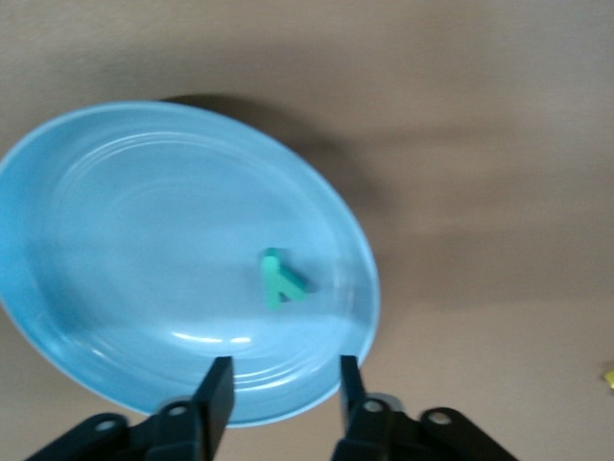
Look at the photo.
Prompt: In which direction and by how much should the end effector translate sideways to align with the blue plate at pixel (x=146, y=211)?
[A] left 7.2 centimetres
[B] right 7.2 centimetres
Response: A

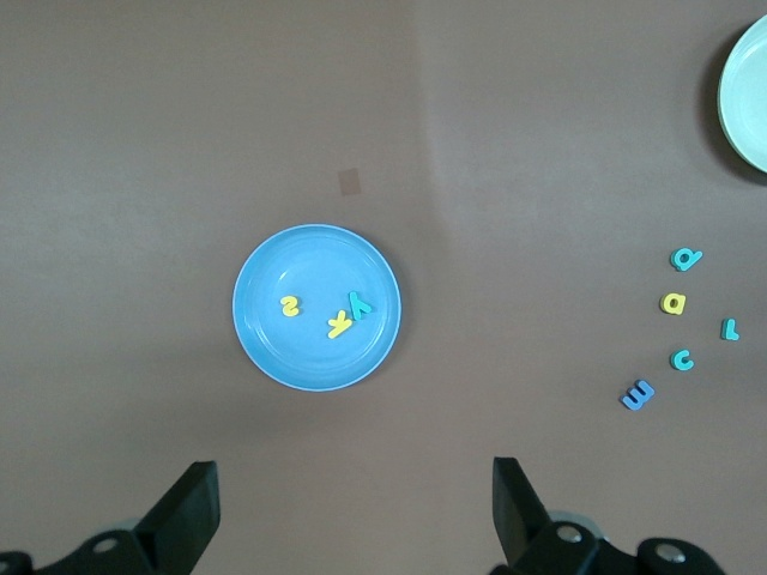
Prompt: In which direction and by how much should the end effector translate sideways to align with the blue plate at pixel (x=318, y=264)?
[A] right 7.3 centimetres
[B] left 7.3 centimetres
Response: B

